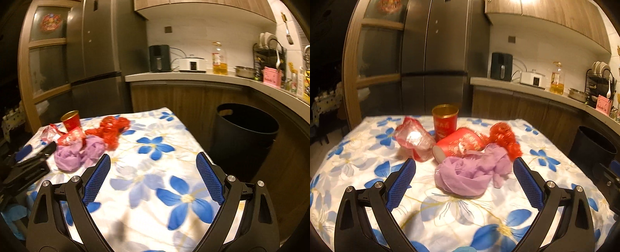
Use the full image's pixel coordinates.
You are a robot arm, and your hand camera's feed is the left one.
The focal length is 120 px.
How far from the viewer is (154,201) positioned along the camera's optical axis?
16.1 cm

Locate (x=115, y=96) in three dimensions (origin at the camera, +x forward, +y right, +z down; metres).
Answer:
(0.893, -0.298, -0.217)

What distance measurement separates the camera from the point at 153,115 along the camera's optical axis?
0.516 m

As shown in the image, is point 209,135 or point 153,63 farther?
point 153,63

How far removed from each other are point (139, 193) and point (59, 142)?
0.242 m

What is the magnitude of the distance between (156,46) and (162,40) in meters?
0.263

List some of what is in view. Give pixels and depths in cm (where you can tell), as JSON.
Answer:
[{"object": "black bin", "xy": [244, 134], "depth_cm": 20.2}, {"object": "kitchen counter", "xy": [194, 78], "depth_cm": 75.0}, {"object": "air fryer", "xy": [160, 58], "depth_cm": 103.0}, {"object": "dish rack", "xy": [269, 56]}]

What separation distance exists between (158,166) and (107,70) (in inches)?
33.59

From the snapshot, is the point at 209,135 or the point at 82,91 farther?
the point at 82,91

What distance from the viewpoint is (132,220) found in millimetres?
130

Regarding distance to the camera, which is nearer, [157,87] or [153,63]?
[157,87]

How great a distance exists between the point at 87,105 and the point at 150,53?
84.1cm

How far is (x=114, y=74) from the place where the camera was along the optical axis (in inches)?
32.30

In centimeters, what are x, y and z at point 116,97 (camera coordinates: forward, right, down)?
(89.9, -29.8, -20.4)

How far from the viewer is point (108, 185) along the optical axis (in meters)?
0.187

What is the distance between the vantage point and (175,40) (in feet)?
3.641

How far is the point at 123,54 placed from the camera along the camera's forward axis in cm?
84.5

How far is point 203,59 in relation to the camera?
2.978ft
